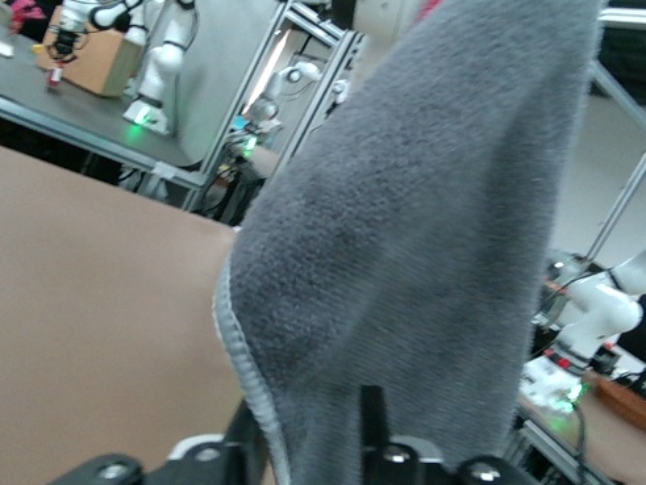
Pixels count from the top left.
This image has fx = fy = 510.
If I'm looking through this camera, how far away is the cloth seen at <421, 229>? Around 0.147 m.
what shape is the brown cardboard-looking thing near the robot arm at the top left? boxy, like a rectangular block
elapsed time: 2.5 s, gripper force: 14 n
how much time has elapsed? 2.5 s
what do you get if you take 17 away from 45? taking 17 away from 45 leaves 28.
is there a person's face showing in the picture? no, there isn't
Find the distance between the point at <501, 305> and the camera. 0.161 m from the camera.
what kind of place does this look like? it looks like a robotics lab with several robot arms at workstations.
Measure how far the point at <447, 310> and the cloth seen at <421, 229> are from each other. Best guess: 0.030 m.
